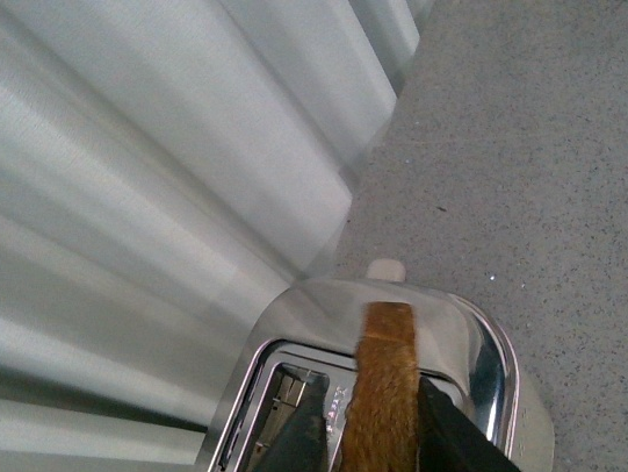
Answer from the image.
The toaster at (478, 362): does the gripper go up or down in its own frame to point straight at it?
Go down.
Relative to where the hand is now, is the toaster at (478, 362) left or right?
Pretty sure it's right.
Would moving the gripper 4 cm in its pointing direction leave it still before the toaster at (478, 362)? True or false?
true
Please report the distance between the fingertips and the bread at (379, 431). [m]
It's 0.013 m.
